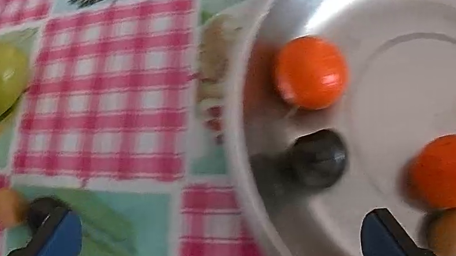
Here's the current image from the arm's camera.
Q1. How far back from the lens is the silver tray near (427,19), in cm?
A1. 19.1 cm

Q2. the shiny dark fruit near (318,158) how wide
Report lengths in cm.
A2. 2.8 cm

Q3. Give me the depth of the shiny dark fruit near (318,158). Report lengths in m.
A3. 0.157 m

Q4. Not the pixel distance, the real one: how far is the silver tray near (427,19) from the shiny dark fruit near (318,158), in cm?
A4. 12.2 cm

